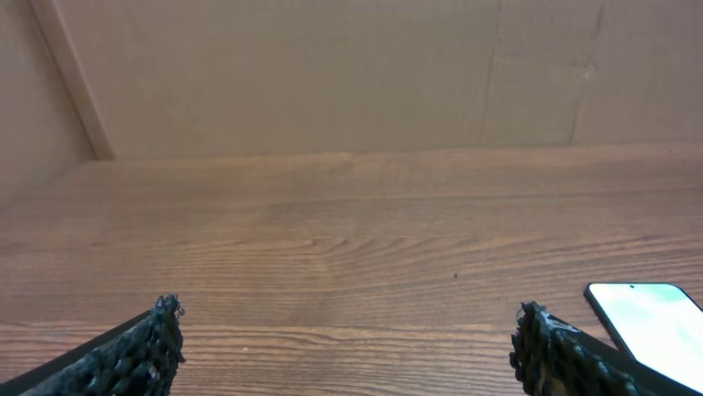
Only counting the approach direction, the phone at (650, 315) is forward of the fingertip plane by 144 millimetres.
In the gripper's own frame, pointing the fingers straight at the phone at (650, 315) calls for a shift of 240 millimetres right and 136 millimetres down.
